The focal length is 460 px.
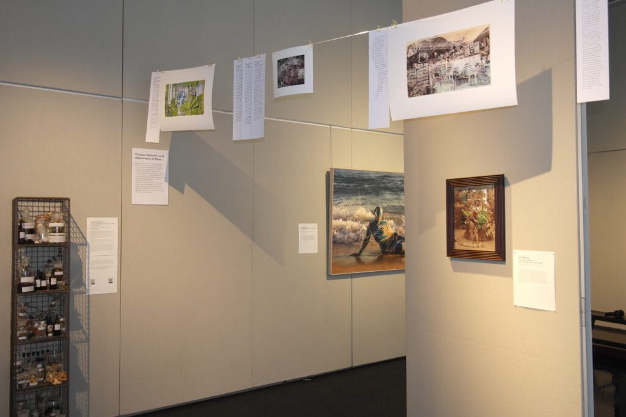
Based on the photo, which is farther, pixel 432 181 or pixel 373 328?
pixel 373 328

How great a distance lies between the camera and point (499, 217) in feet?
8.36

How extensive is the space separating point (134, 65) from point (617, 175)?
213 inches

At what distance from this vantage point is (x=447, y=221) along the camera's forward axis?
2.80 metres

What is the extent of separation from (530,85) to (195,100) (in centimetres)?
228

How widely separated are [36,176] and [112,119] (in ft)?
2.55

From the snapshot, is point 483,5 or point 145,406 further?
point 145,406

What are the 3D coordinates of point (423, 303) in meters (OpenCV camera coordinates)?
(0.71, 0.61, 2.94)

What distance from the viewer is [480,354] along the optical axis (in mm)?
2654

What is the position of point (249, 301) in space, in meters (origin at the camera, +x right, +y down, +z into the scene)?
(-0.66, 0.96, 4.76)

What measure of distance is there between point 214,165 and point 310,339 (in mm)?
2217

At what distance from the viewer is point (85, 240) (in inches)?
154

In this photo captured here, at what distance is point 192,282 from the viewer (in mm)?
4445

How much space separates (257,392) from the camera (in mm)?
4734

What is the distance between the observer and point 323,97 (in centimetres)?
540

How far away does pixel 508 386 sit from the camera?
251 cm

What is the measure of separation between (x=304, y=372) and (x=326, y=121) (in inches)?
114

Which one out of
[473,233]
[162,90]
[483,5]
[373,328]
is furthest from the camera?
[373,328]

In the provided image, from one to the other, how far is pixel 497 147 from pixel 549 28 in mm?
649

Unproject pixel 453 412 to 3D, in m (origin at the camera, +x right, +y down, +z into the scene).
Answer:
(0.84, 1.23, 2.77)

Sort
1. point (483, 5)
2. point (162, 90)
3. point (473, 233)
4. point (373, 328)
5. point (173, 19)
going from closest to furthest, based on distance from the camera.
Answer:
point (483, 5)
point (473, 233)
point (162, 90)
point (173, 19)
point (373, 328)

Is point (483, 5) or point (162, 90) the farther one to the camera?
point (162, 90)

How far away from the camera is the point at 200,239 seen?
4.50m
